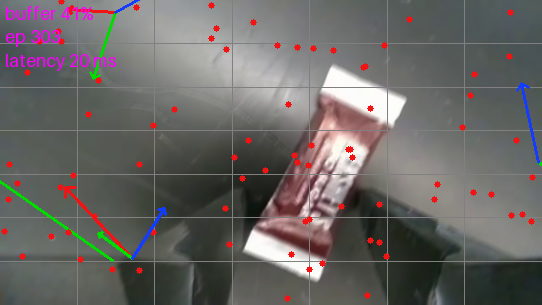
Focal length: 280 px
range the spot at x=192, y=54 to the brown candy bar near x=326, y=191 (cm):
7.0
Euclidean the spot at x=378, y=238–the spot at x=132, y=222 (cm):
8.9
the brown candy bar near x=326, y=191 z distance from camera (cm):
10.1
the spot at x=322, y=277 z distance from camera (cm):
11.1
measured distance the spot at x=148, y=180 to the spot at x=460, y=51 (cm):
13.3
